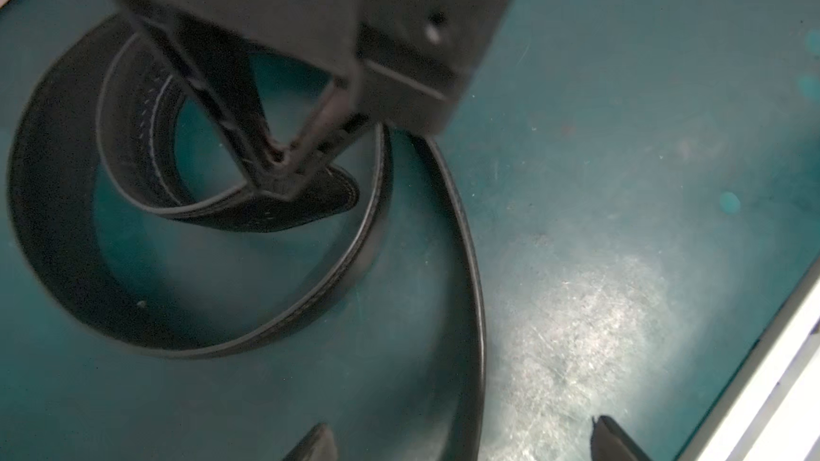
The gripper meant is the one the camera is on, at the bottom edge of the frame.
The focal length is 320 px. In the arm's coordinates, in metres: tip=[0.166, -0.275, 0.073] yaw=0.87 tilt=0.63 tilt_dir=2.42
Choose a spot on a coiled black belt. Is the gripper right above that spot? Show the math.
Coiled black belt: at (108, 99)
Going straight down, the gripper lands at: (449, 399)
Offset right in the image ≈ -0.154 m
Offset up in the image ≈ 0.128 m
Image right, in the arm's axes = (cos(yaw), sin(yaw)) = (cos(0.87), sin(0.87)) = (0.645, 0.764)
Image up, in the arm's axes = (-sin(yaw), cos(yaw)) = (-0.764, 0.645)
Move = offset right × image right + offset up × image up = -0.154 × (0.645, 0.764) + 0.128 × (-0.764, 0.645) = (-0.197, -0.035) m
Goal = tip + move = (0.166, -0.275) + (-0.197, -0.035) = (-0.031, -0.310) m
Length of the move = √((-0.197)² + (-0.035)²) = 0.200 m
Lined up (within 0.02 m)? 0.200 ≥ 0.02, so no
